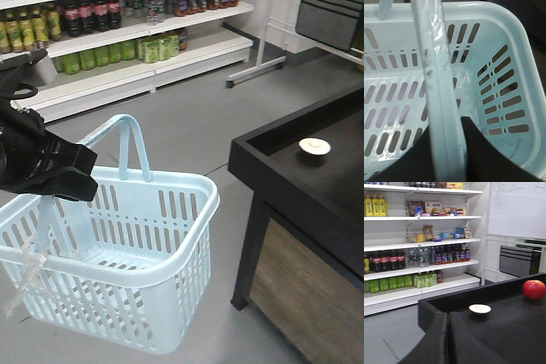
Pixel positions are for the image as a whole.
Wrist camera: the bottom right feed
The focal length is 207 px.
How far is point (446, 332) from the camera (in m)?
0.09
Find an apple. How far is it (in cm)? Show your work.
Pixel: (534, 289)
Edges: (534, 280), (534, 300)
Size in the image = 300 - 280 = 20 px
Actual size ≈ 8.7 cm
Depth = focal length * actual size / size in the image = 207 * 8.7 / 20 = 90.0 cm
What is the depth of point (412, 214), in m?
2.52
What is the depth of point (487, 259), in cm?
261.1
